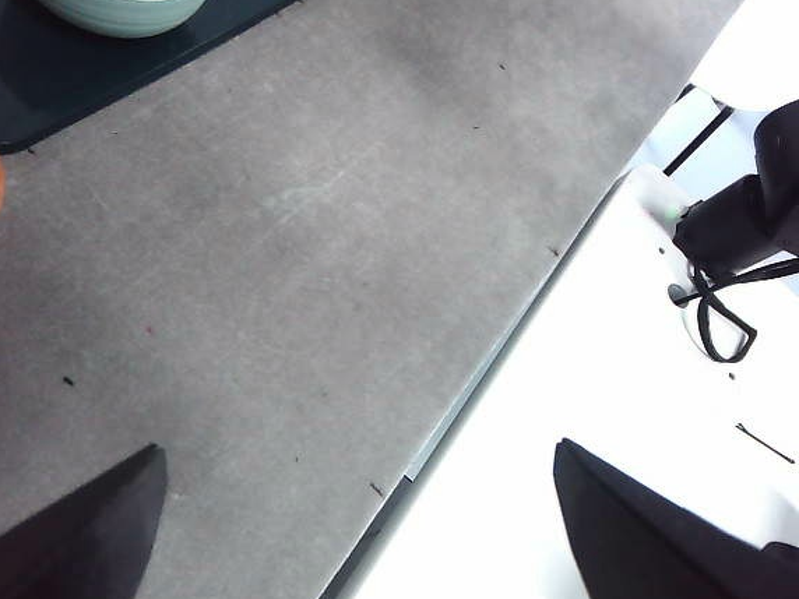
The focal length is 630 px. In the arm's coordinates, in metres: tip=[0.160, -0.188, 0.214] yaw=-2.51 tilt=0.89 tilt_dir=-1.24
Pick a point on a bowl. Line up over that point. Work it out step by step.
Bowl: pixel (116, 4)
Spot straight below the gripper: (217, 562)
Offset right in the image: about -0.083 m
Offset up in the image: about 0.244 m
Image right, in the arm's axes = (cos(yaw), sin(yaw)) = (cos(-2.51), sin(-2.51)) = (-0.807, -0.590)
Image up, in the arm's axes = (-sin(yaw), cos(yaw)) = (0.590, -0.807)
Move = offset right * image right + offset up * image up = -0.083 * (-0.807, -0.590) + 0.244 * (0.590, -0.807) = (0.211, -0.148) m
Target = tip + move = (0.160, -0.188) + (0.211, -0.148) = (0.371, -0.336) m
Distance to move = sqrt(0.211^2 + (-0.148)^2) = 0.258 m
Lined up before moving (within 0.02 m)? 0.258 >= 0.02, so no
